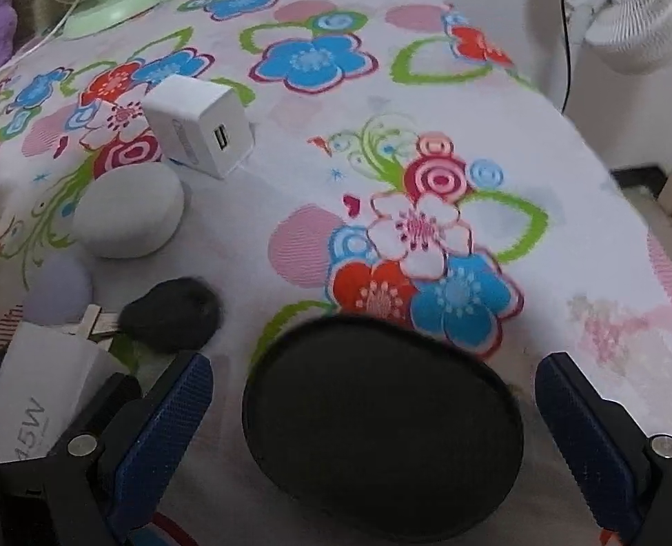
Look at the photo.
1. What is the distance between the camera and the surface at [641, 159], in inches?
37.3
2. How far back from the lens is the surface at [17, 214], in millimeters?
200
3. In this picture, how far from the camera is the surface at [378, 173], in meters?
0.178
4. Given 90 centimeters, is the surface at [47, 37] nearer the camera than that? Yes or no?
Yes.
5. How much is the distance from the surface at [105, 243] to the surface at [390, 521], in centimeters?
14.7
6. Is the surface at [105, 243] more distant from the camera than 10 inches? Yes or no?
No.
